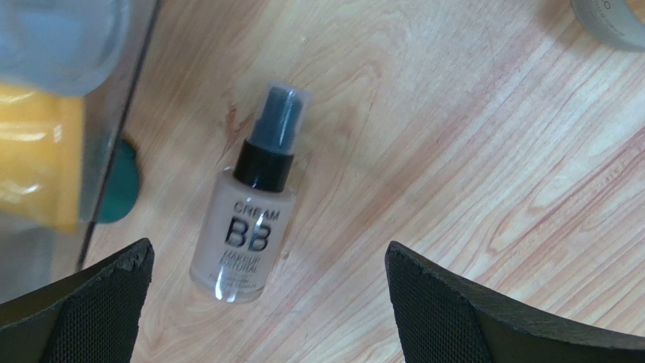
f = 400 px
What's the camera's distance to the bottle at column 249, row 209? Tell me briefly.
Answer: Depth: 16.7 cm.
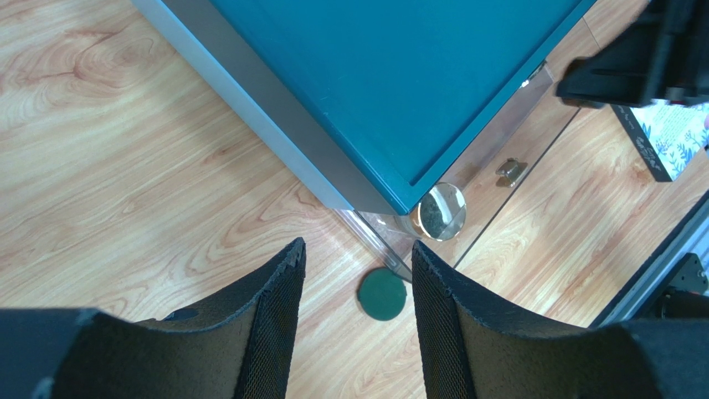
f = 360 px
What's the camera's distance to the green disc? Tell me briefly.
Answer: Depth: 37.0 cm.
